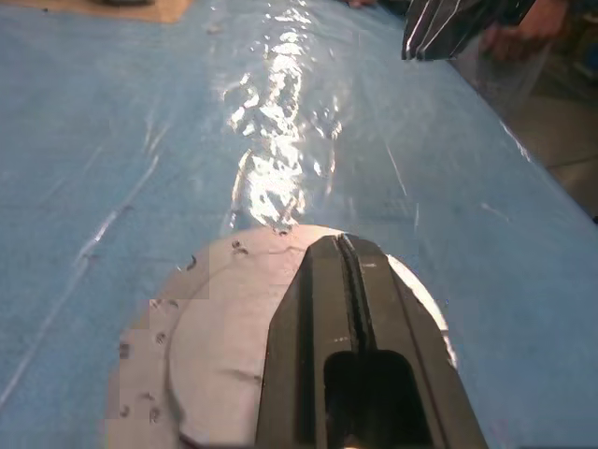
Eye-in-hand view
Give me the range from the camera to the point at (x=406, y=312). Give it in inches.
2.6 in.
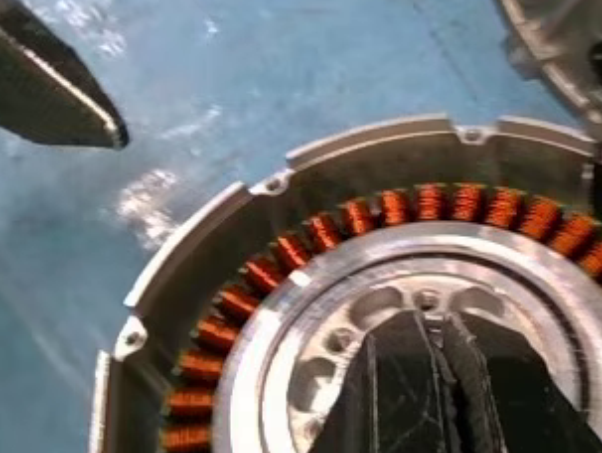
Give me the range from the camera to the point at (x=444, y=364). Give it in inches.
3.4 in.
